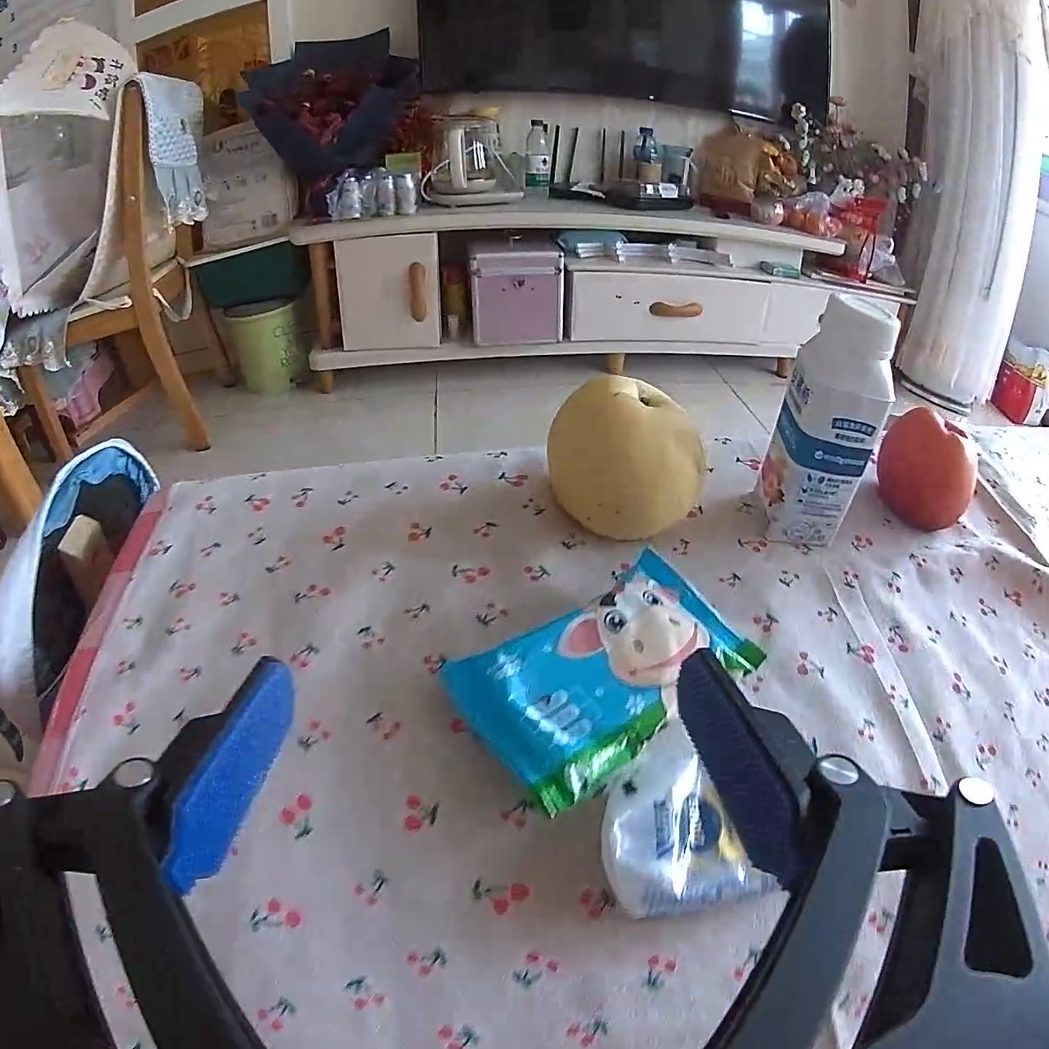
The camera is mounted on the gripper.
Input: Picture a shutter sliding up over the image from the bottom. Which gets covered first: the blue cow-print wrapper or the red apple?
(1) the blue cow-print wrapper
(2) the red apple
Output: (1)
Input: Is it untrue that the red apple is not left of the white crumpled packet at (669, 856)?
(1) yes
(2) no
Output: (2)
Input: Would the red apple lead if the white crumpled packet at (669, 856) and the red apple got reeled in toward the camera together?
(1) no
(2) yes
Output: (1)
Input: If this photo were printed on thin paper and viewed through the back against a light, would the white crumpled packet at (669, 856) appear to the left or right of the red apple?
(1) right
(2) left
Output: (1)
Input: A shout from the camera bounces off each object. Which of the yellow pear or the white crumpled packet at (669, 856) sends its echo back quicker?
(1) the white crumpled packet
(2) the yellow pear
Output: (1)
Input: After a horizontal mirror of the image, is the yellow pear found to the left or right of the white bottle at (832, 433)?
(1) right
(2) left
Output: (1)
